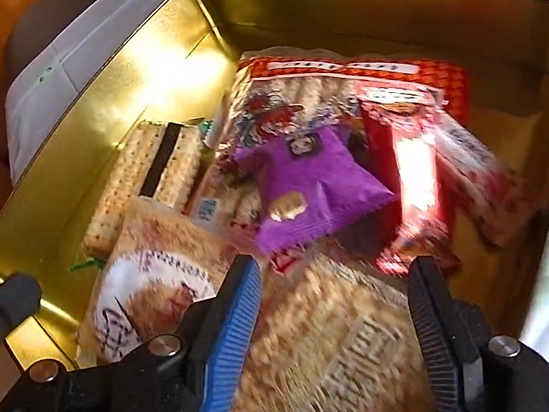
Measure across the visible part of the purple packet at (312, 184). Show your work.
Real size ≈ 4.3 cm
Endpoints: (296, 137), (330, 235)
Size in pixels = √((330 - 296)² + (235 - 137)²) = 104 px
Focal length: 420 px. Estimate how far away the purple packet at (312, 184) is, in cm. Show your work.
Depth = focal length × real size / size in pixels = 420 × 4.3 / 104 = 17.4 cm
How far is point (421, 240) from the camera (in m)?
0.157
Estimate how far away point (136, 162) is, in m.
0.221
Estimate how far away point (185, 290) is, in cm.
16.0
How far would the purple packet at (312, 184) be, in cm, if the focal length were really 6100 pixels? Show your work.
Depth = focal length × real size / size in pixels = 6100 × 4.3 / 104 = 252.2 cm
